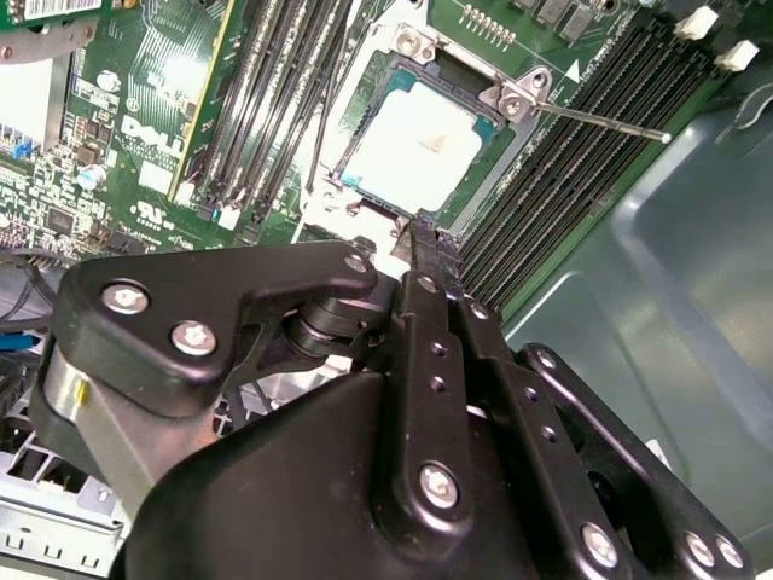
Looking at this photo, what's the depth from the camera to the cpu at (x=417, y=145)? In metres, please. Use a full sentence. In this image, the depth of the cpu at (x=417, y=145) is roughly 0.192 metres.
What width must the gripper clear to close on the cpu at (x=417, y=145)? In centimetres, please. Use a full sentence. The real-world width of the cpu at (x=417, y=145) is close to 4.3 centimetres.
